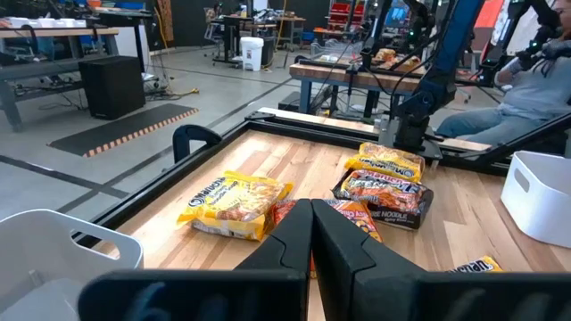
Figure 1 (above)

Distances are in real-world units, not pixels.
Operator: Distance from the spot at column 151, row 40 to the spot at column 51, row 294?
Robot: 574.8 cm
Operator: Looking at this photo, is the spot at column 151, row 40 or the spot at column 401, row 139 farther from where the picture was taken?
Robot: the spot at column 151, row 40
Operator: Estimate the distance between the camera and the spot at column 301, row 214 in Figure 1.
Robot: 9.0 cm
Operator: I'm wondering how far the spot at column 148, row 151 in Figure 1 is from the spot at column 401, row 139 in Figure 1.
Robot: 237.5 cm
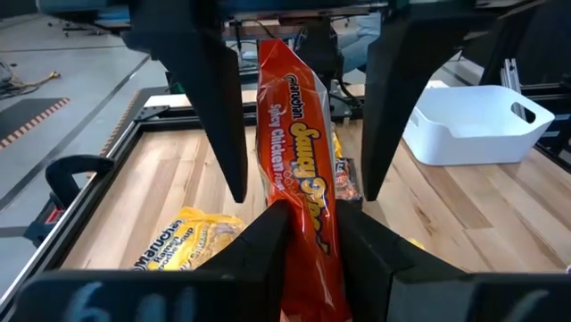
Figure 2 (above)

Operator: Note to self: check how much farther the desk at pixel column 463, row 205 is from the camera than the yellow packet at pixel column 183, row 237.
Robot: 7.9 cm
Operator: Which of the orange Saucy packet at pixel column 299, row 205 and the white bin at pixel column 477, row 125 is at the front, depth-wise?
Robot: the orange Saucy packet
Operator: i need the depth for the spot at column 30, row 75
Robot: 346.0 cm
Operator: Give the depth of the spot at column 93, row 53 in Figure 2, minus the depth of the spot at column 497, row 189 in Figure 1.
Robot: 364.0 cm
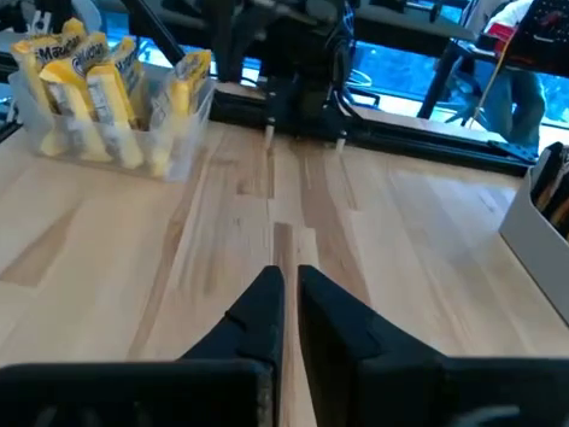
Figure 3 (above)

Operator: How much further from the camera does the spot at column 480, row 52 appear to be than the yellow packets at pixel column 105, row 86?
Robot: 178.5 cm
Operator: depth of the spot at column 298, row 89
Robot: 57.0 cm
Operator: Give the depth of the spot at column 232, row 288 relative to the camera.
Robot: 32.6 cm
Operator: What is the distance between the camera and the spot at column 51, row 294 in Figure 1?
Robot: 27.3 cm
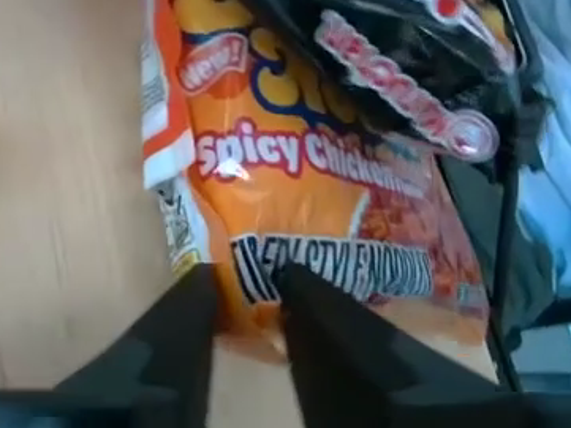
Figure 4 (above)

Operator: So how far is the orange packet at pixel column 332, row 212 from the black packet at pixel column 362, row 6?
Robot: 4.7 cm
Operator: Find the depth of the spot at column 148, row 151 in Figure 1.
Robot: 248.8 cm
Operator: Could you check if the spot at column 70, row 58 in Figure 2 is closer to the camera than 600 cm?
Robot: yes
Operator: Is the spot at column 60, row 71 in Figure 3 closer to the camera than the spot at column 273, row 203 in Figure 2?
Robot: no
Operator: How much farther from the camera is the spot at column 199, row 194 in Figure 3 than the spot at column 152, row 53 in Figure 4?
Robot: 30.2 cm
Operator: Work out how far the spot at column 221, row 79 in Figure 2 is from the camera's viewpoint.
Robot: 11.5 cm
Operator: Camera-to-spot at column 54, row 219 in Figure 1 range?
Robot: 25.8 cm
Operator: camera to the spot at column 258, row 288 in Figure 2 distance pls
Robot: 4.9 cm
